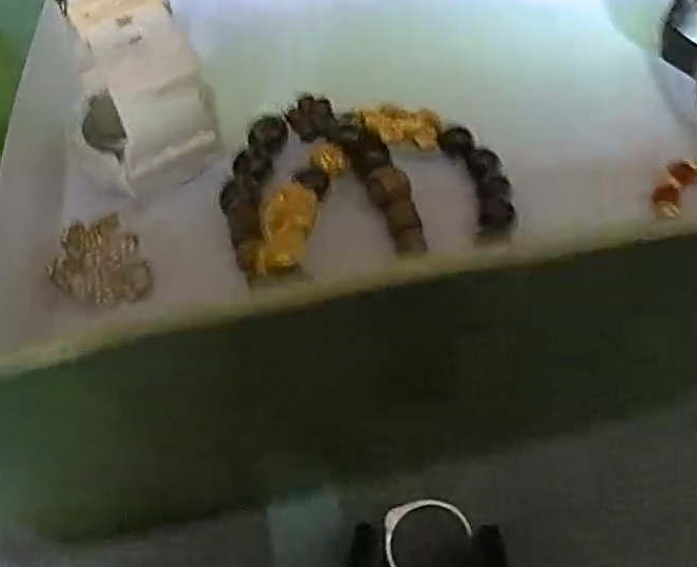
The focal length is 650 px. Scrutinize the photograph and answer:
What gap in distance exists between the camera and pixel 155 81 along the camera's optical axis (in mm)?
121

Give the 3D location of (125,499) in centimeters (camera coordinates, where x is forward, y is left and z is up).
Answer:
(10.4, 4.0, -3.6)

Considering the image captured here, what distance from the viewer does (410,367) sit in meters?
0.087

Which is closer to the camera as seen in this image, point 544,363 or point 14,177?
point 544,363

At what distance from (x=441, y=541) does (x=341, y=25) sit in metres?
0.171

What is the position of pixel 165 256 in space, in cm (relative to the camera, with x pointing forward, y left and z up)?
(16.0, 4.6, 0.8)

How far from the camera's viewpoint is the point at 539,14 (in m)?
0.219

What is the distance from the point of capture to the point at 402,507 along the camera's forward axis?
124 millimetres

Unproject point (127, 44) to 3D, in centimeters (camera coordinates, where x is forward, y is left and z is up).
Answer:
(12.5, 4.7, 5.1)

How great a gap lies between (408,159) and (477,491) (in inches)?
3.60

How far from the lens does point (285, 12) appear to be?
22.1cm

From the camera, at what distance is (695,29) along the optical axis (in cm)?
20.5

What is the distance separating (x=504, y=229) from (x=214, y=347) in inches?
4.15

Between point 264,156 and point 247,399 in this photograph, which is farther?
point 264,156

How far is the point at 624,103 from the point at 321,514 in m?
0.157

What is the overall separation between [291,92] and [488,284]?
0.140 m

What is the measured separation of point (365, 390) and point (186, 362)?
28mm

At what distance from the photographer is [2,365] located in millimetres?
65

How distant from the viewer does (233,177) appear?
0.542 ft

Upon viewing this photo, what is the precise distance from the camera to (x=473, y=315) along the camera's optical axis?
0.254 ft

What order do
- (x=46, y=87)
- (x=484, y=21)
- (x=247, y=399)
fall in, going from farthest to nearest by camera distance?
(x=484, y=21), (x=46, y=87), (x=247, y=399)

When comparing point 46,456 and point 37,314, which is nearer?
point 46,456

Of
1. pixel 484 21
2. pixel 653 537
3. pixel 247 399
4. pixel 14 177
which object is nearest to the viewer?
pixel 247 399
